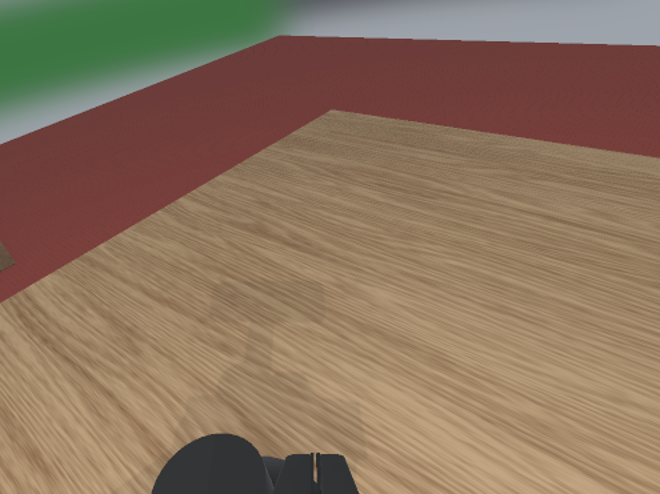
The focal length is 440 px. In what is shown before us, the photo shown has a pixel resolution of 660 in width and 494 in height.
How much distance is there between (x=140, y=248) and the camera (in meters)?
0.433

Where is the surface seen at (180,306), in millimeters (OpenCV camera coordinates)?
(-123, 49, 356)

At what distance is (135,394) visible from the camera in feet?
0.951

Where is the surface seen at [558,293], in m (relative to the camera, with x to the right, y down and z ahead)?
(0.162, 0.033, 0.321)

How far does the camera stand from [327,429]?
0.837ft

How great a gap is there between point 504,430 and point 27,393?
31.4cm

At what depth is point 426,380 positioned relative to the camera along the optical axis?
0.275 m

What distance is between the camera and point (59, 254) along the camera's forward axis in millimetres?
2204

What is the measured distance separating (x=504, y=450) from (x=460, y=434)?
2.3 cm

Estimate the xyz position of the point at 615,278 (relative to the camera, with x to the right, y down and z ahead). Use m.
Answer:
(0.205, 0.023, 0.327)

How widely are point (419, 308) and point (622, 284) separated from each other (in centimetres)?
14.3

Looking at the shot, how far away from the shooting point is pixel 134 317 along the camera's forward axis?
0.352 meters

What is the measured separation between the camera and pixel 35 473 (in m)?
0.252

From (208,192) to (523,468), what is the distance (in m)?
0.412

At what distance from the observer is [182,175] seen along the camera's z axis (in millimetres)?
2788

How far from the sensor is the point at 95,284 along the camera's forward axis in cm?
39.4
